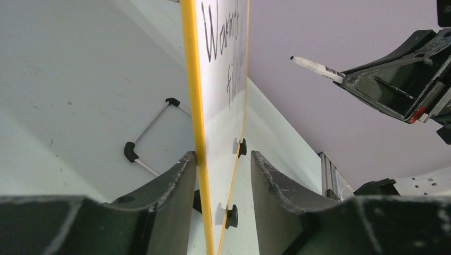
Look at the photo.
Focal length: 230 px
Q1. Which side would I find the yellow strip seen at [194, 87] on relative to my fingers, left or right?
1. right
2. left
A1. 2.

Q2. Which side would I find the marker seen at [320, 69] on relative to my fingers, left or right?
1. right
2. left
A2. 1.

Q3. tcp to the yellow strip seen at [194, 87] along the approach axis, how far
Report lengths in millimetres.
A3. 18 mm.

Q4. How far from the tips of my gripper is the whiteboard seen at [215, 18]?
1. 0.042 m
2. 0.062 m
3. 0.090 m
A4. 3.

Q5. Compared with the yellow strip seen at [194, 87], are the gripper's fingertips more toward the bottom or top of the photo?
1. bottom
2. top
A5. 1.

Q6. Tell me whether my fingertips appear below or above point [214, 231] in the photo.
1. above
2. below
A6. 1.

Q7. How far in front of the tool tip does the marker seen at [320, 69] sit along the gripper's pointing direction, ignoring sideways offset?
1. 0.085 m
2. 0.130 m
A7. 2.

